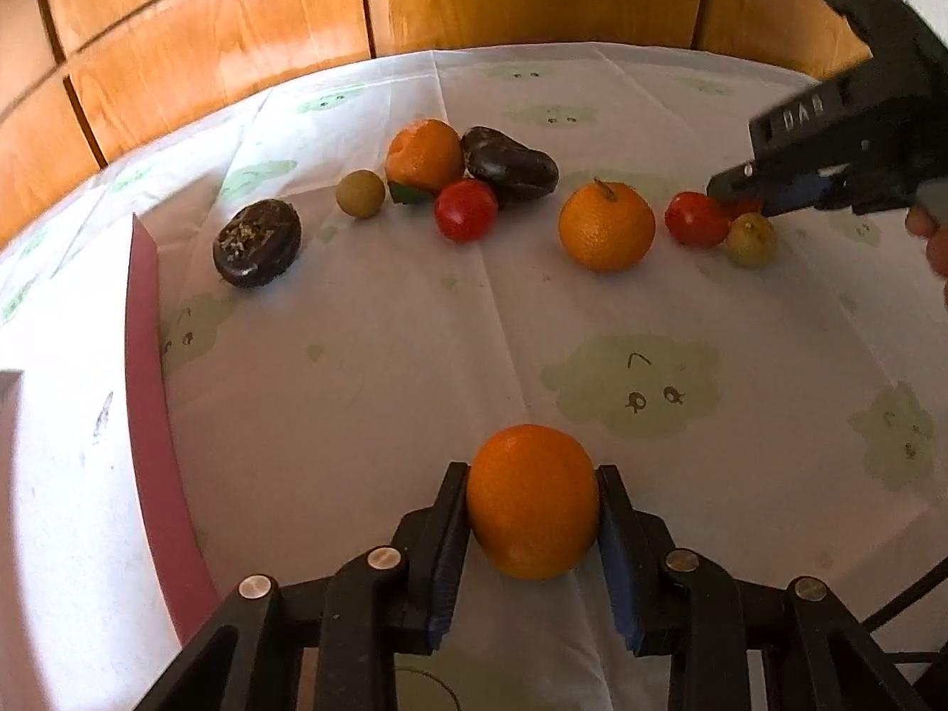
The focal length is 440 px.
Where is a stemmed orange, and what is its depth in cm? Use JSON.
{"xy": [607, 226], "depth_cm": 15.9}
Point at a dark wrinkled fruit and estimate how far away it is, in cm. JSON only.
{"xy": [258, 243], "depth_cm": 15.4}
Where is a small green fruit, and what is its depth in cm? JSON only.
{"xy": [361, 194], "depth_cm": 18.4}
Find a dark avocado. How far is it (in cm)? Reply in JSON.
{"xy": [510, 165], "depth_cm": 18.1}
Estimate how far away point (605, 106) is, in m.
0.284
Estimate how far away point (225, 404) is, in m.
0.135
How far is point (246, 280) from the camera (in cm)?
15.6
